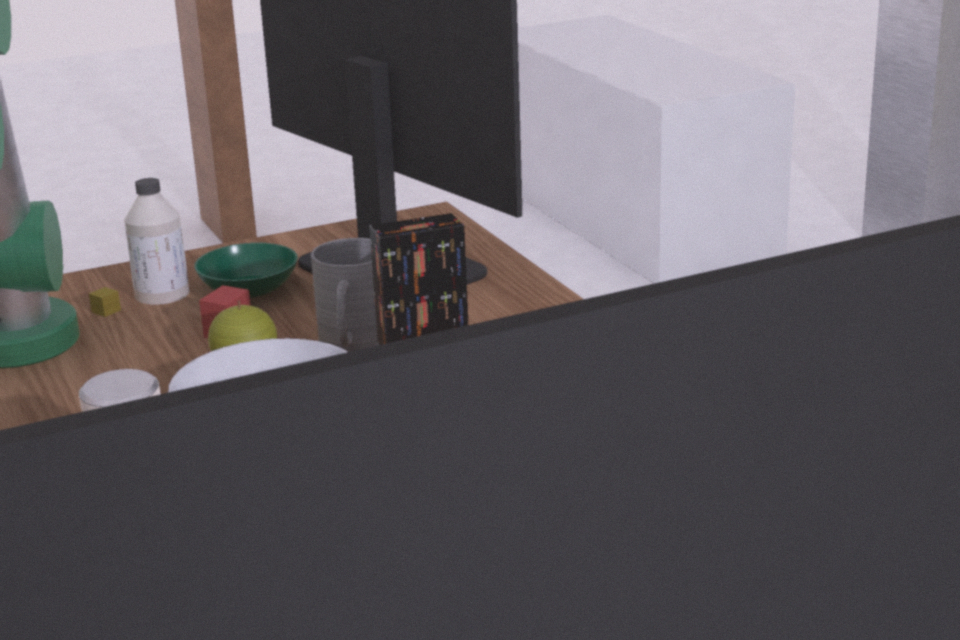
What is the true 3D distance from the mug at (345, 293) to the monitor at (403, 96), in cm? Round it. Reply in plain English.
A straight line from the mug at (345, 293) to the monitor at (403, 96) would be 29 centimetres long.
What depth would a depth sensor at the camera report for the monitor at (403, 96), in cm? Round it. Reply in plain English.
The camera's distance to the monitor at (403, 96) comes out to 178 centimetres.
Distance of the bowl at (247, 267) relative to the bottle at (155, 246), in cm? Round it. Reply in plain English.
Measured point to point, the bottle at (155, 246) and the bowl at (247, 267) are 14 centimetres apart.
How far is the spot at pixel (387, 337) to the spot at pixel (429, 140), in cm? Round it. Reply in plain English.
The spot at pixel (387, 337) and the spot at pixel (429, 140) sit about 35 centimetres from each other.
